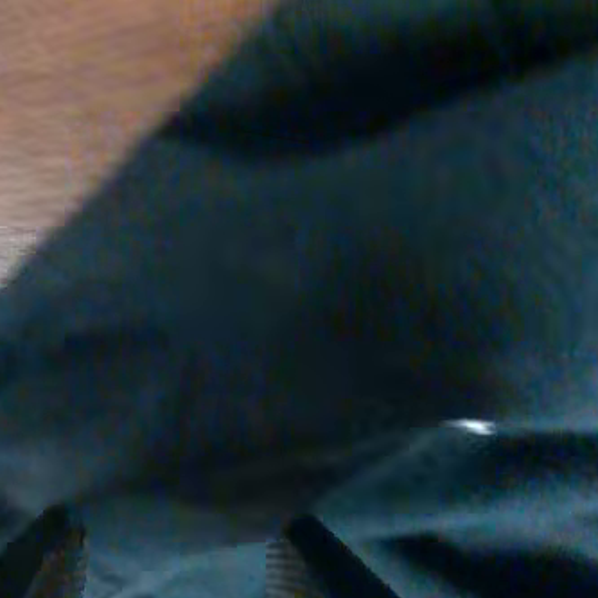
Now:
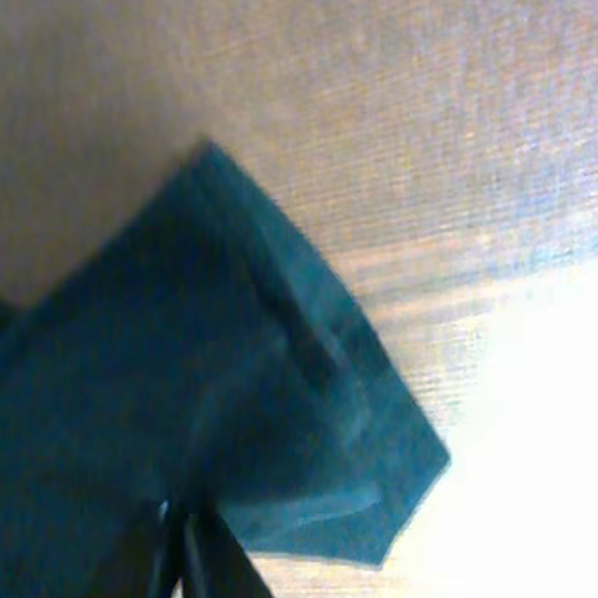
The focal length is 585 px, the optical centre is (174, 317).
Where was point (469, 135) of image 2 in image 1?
out of view
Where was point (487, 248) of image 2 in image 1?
out of view
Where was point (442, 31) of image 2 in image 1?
out of view
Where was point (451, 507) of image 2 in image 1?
out of view
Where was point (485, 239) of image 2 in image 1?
out of view
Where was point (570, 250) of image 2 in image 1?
out of view
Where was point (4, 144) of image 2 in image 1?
out of view
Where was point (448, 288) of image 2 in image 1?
out of view
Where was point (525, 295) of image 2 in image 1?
out of view
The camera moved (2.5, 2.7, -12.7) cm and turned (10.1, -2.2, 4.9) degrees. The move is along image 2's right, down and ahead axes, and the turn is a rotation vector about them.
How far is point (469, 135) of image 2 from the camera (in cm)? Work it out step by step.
Match in image 1: out of view, so can't triangulate
Depth by eye ≈ 18.0 cm
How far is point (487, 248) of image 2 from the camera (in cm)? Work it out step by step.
Match in image 1: out of view, so can't triangulate
Depth by eye ≈ 18.6 cm
